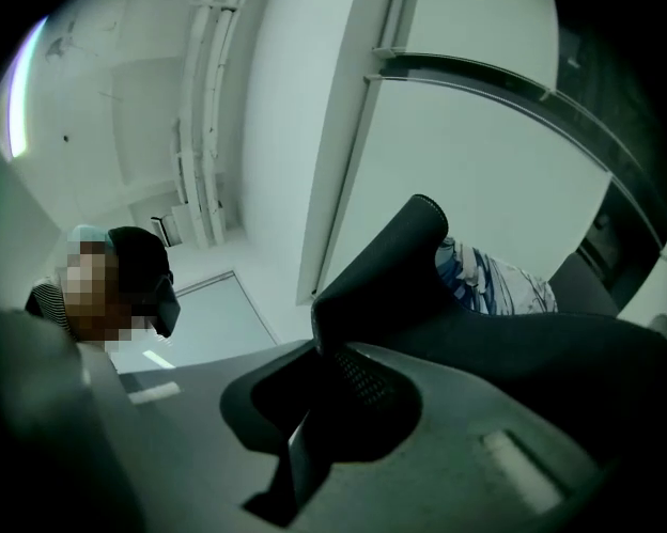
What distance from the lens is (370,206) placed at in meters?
0.52

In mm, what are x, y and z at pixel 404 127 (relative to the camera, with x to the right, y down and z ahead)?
(212, -408, 363)

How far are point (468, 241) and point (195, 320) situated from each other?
125.8 centimetres

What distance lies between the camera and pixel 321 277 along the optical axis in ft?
2.73

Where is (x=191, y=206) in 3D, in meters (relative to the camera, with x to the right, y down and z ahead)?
(-1.197, -0.500, 1.047)

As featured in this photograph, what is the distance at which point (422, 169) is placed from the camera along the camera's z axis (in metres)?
0.38

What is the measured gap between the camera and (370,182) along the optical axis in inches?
19.47

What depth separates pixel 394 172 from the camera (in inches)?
17.08

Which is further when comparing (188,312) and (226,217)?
(226,217)

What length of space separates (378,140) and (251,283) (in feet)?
3.48

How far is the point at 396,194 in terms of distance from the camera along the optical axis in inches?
17.95

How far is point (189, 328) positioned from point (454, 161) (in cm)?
132.0

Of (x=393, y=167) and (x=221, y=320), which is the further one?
(x=221, y=320)

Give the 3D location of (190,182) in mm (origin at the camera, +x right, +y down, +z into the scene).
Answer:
(-1127, -662, 925)

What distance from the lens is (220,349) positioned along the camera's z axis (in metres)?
0.68

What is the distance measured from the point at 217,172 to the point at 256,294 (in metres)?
1.18

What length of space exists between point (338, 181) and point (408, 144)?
28.7 cm

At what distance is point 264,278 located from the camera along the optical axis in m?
1.08

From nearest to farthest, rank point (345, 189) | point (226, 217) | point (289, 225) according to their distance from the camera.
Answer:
point (345, 189), point (289, 225), point (226, 217)

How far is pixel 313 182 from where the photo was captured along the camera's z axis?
1.892 ft

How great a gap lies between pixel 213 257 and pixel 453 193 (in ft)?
4.74

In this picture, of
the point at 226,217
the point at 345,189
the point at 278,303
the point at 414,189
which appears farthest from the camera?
the point at 226,217
